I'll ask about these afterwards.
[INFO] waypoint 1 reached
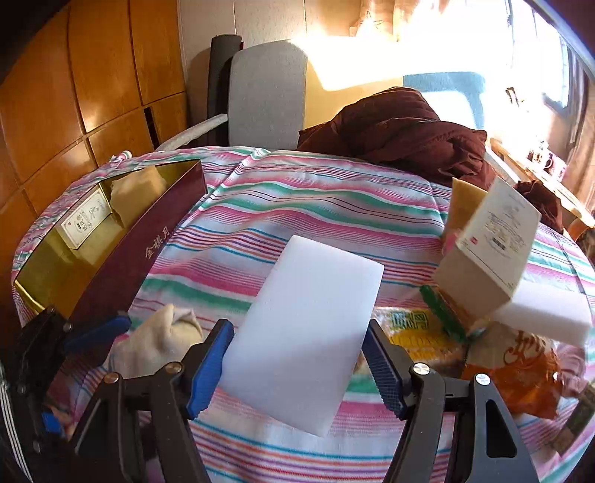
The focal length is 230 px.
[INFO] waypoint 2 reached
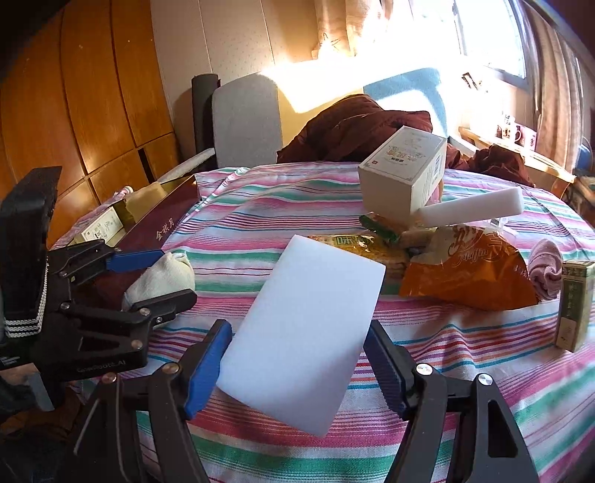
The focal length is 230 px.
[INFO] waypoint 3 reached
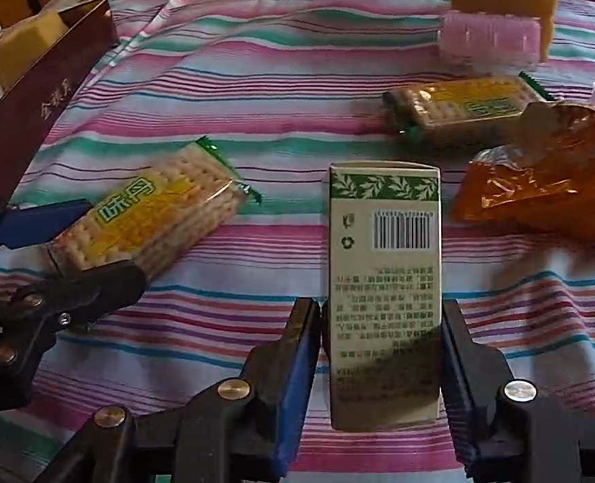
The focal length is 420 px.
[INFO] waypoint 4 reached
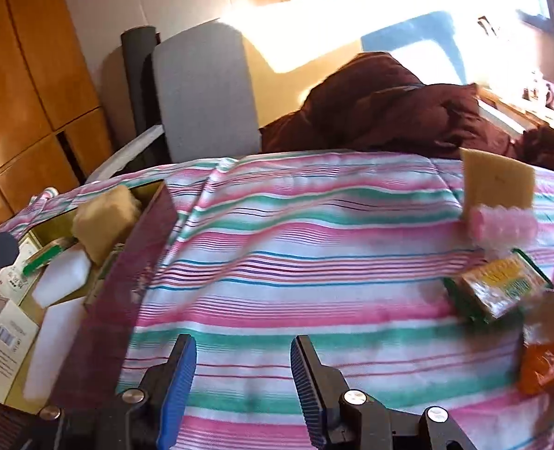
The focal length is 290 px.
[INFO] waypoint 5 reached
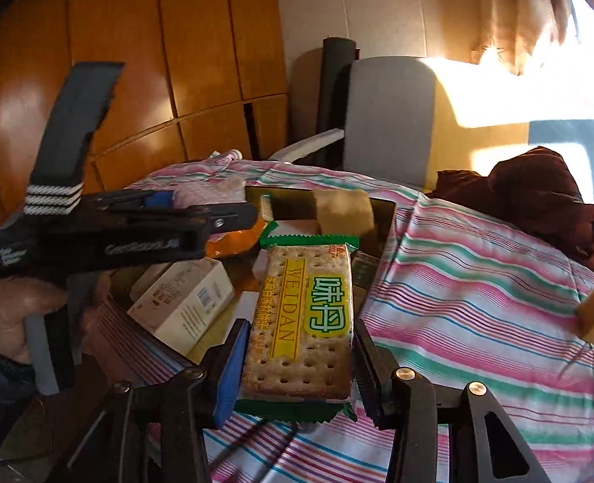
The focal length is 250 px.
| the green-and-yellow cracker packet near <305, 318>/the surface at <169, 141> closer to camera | the green-and-yellow cracker packet near <305, 318> |
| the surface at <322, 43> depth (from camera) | 1.065 m |
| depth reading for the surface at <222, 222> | 0.146 m |
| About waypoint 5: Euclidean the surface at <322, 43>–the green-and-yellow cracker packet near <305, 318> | 1.474 m |
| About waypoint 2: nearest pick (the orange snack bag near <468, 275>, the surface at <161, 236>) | the orange snack bag near <468, 275> |
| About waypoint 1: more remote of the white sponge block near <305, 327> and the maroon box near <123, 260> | the maroon box |
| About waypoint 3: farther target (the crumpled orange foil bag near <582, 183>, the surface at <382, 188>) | the crumpled orange foil bag near <582, 183> |
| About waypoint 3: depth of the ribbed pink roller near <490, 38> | 0.209 m |
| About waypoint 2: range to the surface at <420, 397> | 0.059 m |
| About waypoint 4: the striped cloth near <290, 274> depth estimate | 0.229 m |
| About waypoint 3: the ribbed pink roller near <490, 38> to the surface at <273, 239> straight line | 0.171 m |
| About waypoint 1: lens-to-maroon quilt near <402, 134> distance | 0.288 m |
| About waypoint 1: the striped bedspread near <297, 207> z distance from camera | 0.254 m |
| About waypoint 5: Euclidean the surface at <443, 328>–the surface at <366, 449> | 0.131 m |
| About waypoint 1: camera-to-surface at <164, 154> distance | 0.477 m |
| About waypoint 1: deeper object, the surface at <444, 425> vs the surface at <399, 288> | the surface at <399, 288> |
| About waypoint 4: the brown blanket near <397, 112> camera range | 0.344 m |
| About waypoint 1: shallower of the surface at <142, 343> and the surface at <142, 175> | the surface at <142, 343> |
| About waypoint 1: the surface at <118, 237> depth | 0.252 m |
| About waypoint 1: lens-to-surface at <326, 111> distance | 0.753 m |
